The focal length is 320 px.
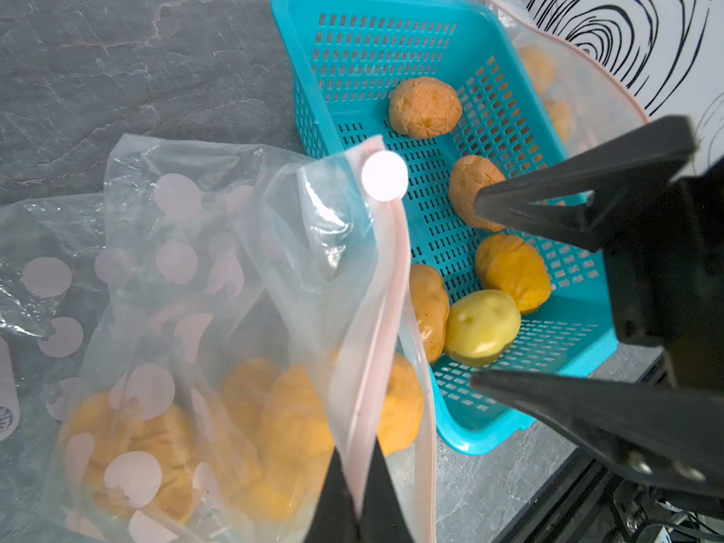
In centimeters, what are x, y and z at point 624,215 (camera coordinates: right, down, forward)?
(12.2, -2.4, 15.0)

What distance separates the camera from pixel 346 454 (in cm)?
7.9

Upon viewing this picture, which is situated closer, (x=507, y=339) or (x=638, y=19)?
(x=507, y=339)

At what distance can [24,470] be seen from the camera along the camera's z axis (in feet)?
0.599

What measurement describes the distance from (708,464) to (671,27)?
70.1cm

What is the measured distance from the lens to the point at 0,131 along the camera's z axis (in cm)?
22.7

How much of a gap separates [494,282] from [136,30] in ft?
1.362

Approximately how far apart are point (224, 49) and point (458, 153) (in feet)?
0.949

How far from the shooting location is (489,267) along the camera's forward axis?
1.101 feet

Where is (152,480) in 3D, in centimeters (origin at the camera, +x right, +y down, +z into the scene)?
(-12.2, 11.4, 17.9)

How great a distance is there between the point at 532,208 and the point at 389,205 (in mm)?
95

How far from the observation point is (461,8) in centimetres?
32.7

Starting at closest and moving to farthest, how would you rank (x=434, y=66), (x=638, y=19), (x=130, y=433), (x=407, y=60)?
(x=130, y=433) < (x=407, y=60) < (x=434, y=66) < (x=638, y=19)

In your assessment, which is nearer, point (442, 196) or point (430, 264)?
point (430, 264)

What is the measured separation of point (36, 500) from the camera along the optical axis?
182mm

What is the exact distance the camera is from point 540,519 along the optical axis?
32.4 cm

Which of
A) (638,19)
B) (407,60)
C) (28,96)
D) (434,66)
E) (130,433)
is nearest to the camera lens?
(130,433)

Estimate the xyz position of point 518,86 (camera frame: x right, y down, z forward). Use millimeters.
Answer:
(168, -187, 346)

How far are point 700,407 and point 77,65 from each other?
427 millimetres

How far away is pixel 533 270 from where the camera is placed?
32.5cm

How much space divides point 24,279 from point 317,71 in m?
0.280

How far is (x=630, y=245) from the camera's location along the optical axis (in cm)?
15.3
